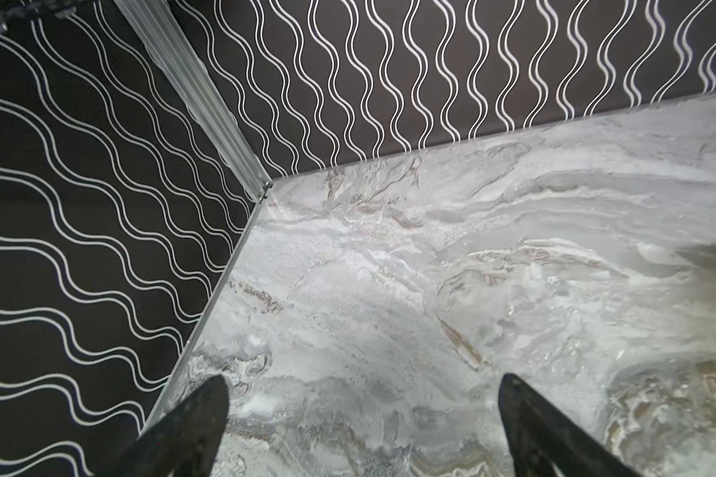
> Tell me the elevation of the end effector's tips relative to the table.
The drop is 14.7cm.
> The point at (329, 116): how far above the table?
It's 6.9cm up.
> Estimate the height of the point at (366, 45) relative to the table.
Its height is 14.7cm.
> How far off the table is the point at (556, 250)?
Its height is 0.0cm.
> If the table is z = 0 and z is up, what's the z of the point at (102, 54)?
Its height is 24.5cm.
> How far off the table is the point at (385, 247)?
It's 0.0cm up.
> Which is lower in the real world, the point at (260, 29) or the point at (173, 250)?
The point at (173, 250) is lower.
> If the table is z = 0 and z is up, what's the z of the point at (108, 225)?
It's 11.7cm up.
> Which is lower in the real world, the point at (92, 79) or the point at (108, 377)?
The point at (108, 377) is lower.
